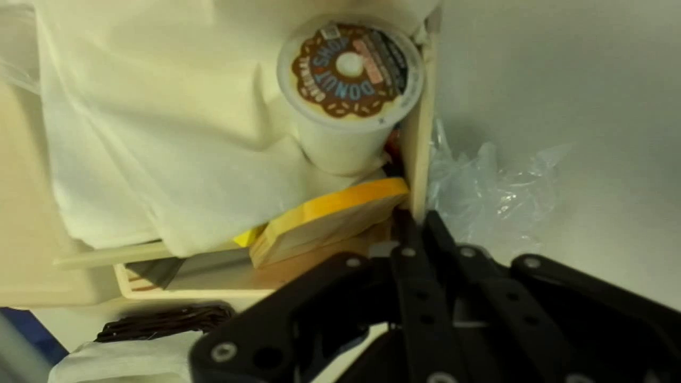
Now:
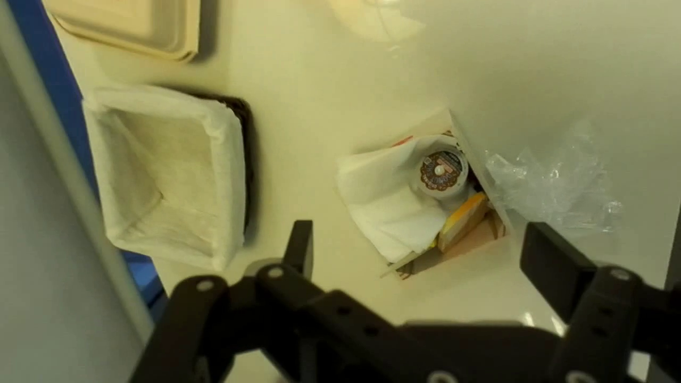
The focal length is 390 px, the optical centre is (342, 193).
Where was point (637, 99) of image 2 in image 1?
[655, 190]
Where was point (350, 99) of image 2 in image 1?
hidden
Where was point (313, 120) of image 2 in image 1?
hidden
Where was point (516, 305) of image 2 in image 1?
out of view
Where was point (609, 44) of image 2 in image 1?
[602, 147]
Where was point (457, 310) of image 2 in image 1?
out of view
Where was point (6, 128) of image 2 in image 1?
out of view
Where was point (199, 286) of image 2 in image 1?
on the gripper
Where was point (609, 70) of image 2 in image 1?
[612, 172]
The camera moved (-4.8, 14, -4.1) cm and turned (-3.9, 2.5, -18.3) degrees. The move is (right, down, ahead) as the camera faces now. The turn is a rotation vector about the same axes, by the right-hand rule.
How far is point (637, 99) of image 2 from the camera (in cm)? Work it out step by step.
Match in image 1: (655, 190)
Lens distortion: small
Corrected for the turn = (655, 190) rotated by (3.9, -2.5, 18.3) degrees = (617, 257)
Shift in y = 257 - 99 = 158 px
Pixels from centre = 257 - 193 = 64 px
Depth = (focal length · move down - pixels from centre · move ahead) / shift = (390 · 14 - 64 · (-4.1)) / 158 = (5460 - (-262.4)) / 158 = 5722.4 / 158 = 36.2 cm
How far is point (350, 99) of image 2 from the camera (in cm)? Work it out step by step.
Match in image 1: hidden, so can't triangulate
Estimated depth ≈ 40.8 cm
